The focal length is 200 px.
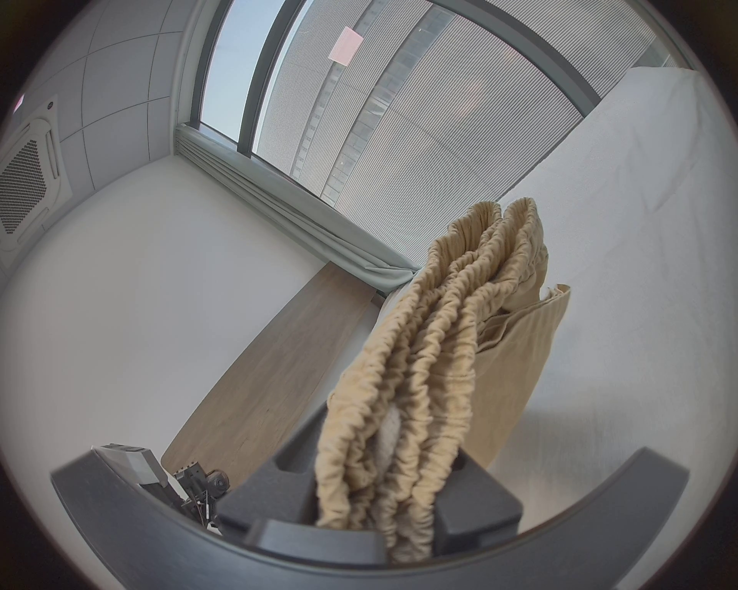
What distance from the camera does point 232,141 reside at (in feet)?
3.830

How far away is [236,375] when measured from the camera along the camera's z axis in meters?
0.760

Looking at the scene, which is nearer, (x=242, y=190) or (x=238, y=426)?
(x=238, y=426)

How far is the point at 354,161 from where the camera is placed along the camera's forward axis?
3.290ft

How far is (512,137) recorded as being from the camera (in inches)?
25.02

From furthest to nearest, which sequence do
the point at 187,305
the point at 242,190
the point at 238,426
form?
the point at 242,190 → the point at 187,305 → the point at 238,426

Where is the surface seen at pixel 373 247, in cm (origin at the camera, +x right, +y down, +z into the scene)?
(3.3, -29.1, 118.5)

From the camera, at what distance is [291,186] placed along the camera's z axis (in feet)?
3.626

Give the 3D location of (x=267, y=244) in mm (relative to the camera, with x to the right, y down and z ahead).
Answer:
(-678, -353, 1240)

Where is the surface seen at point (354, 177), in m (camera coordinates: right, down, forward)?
(-0.076, -0.692, 1.059)

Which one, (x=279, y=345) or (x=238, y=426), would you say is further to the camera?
(x=279, y=345)

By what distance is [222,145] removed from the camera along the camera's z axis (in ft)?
3.535

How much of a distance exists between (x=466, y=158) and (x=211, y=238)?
5.043 feet

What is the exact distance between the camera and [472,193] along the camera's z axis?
34.30 inches

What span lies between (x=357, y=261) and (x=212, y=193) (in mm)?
1288

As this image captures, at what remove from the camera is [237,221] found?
1203 mm

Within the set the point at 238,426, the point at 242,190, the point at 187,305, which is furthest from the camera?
the point at 242,190

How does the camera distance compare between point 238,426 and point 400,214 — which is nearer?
point 238,426

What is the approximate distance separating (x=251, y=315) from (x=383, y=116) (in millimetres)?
1247

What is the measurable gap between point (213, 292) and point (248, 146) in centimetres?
113.5

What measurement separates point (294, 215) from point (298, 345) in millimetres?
798

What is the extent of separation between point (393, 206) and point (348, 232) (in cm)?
30.4

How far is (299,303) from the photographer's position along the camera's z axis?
1089 mm
